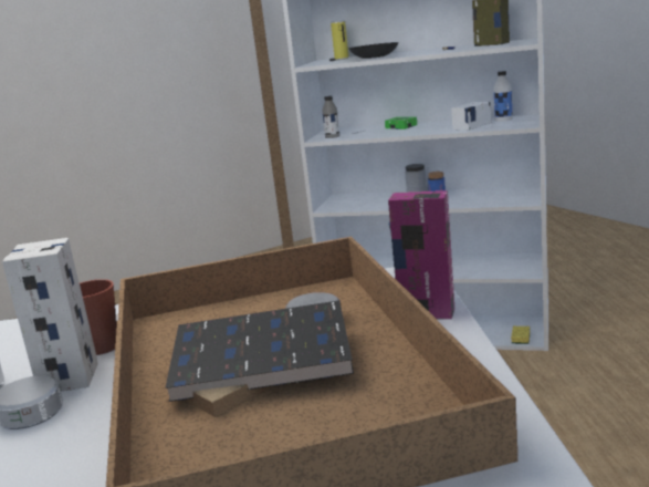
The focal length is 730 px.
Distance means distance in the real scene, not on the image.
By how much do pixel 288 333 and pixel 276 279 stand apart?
0.926 ft

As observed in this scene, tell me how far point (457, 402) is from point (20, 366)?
0.663m

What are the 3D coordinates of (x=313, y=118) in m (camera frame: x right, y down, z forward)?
(-0.041, -0.459, 2.697)

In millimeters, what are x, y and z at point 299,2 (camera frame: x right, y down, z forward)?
(-89, -842, 2565)

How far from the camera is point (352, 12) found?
8.706 ft

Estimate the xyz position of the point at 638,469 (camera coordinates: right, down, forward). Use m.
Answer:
(0.824, 0.593, 1.922)

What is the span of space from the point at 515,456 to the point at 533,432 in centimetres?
5.9

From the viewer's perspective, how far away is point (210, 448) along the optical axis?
0.827 m

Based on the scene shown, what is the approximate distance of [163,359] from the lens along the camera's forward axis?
1064 mm

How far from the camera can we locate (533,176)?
8.748 feet

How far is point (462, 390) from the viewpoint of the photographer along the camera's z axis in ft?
2.789

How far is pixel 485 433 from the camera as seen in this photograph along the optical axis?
728mm

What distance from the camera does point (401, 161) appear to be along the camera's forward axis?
2783 mm

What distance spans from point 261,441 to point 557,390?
173.1 cm

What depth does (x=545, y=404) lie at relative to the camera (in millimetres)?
2266

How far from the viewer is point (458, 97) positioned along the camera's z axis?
264.9 centimetres

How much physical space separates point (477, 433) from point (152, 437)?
38.4cm
